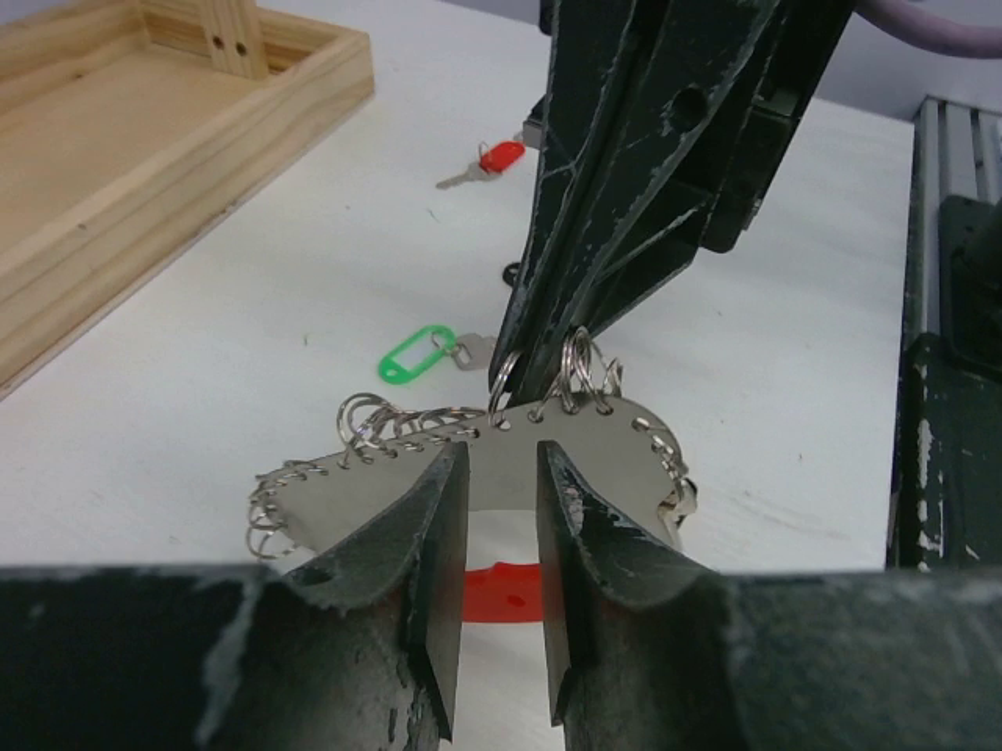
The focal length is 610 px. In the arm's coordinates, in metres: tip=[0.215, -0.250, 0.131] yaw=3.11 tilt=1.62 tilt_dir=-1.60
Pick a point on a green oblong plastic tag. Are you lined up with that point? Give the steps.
Green oblong plastic tag: pixel (395, 374)
Spot straight below the gripper: (496, 570)
Error right in the picture ≈ -0.053 m
Error up in the picture ≈ 0.129 m
Picture right, in the arm's axes = (cos(yaw), sin(yaw)) = (cos(3.11), sin(3.11)) = (-1.000, 0.032)
Picture up, in the arm's axes = (-sin(yaw), cos(yaw)) = (-0.032, -1.000)
Move = error right × picture right + error up × picture up = -0.053 × (-1.000, 0.032) + 0.129 × (-0.032, -1.000) = (0.049, -0.131) m
New position = tip + move = (0.215, -0.250) + (0.049, -0.131) = (0.264, -0.381) m
Length of the move = √(0.049² + (-0.131)²) = 0.140 m
Lined up (within 0.02 m)? 0.140 ≥ 0.02, so no
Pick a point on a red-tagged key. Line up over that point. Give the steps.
Red-tagged key: pixel (495, 160)
Spot straight below the gripper: (496, 570)
Error right in the picture ≈ -0.004 m
Error up in the picture ≈ 0.344 m
Picture right, in the arm's axes = (cos(yaw), sin(yaw)) = (cos(3.11), sin(3.11)) = (-1.000, 0.032)
Picture up, in the arm's axes = (-sin(yaw), cos(yaw)) = (-0.032, -1.000)
Move = error right × picture right + error up × picture up = -0.004 × (-1.000, 0.032) + 0.344 × (-0.032, -1.000) = (-0.007, -0.344) m
New position = tip + move = (0.215, -0.250) + (-0.007, -0.344) = (0.208, -0.594) m
Length of the move = √((-0.007)² + (-0.344)²) = 0.344 m
Lined up already (within 0.02 m)? 0.344 ≥ 0.02, so no
